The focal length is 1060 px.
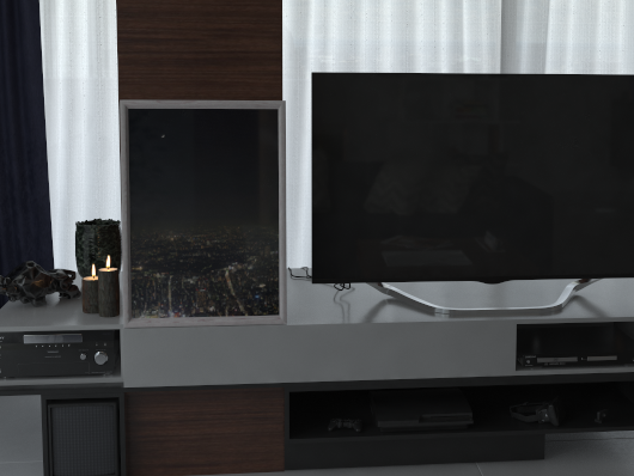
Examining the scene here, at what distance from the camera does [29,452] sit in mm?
3711

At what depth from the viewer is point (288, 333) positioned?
3361mm

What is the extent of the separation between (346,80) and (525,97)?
0.60m

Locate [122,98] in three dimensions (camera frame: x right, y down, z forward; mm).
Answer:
(-589, -427, 3264)

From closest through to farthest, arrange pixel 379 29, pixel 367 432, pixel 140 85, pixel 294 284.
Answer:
pixel 140 85, pixel 367 432, pixel 294 284, pixel 379 29

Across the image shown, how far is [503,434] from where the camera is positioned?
3.46 metres

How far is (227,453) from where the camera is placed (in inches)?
137

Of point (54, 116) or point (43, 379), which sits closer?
point (43, 379)

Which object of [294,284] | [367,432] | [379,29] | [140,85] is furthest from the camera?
[379,29]

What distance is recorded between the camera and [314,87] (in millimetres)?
3434

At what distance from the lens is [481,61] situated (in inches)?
188

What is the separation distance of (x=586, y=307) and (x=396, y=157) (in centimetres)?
82

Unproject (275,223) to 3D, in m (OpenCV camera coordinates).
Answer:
(-0.13, -0.05, 3.33)

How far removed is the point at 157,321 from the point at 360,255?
2.29 feet

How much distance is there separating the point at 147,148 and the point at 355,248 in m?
0.76

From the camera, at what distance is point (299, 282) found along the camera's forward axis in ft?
13.0

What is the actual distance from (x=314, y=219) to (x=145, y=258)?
564 millimetres

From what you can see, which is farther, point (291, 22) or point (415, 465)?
point (291, 22)

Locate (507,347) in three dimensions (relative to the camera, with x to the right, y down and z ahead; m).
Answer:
(0.62, 0.35, 3.41)

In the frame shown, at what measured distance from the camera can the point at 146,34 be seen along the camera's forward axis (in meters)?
3.23

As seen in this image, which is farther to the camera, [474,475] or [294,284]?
[294,284]

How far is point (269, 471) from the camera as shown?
3496 mm

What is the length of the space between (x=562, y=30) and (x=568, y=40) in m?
0.08
